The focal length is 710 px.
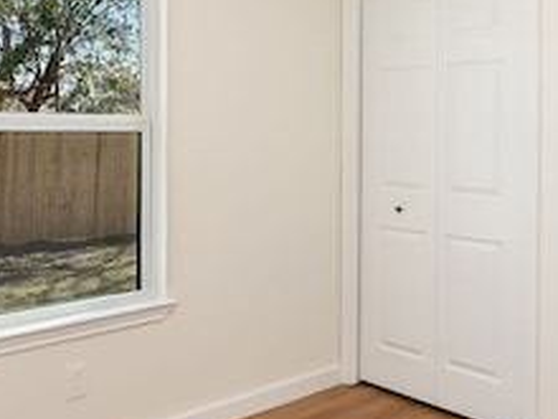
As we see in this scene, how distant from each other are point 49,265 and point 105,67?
2.73ft

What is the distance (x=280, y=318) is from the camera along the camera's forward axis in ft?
11.6

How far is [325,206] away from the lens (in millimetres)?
3714

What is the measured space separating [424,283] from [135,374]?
1445 mm

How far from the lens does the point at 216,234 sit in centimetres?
324

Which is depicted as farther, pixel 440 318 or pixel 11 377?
pixel 440 318

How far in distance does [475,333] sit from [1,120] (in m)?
2.25

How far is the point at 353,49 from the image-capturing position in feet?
12.0

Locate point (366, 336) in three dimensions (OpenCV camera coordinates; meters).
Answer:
(0.46, 0.65, 3.82)

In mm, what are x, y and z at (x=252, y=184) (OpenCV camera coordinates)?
(-127, -129, 3349)

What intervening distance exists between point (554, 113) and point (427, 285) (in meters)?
1.07

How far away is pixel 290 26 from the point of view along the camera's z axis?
344 cm

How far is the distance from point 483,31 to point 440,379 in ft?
5.39

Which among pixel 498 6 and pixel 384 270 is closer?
pixel 498 6

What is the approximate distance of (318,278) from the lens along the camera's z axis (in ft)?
12.2

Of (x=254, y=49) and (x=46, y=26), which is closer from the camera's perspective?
(x=46, y=26)

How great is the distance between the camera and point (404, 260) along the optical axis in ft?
11.9

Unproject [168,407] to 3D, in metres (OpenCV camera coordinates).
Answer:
(-0.47, 0.83, 3.12)

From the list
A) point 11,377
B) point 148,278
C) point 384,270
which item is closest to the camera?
point 11,377

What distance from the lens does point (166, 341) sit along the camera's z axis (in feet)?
10.1

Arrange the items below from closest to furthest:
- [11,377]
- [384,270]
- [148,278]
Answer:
[11,377], [148,278], [384,270]

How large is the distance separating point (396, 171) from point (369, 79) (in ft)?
1.64

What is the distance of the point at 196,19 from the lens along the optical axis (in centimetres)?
306
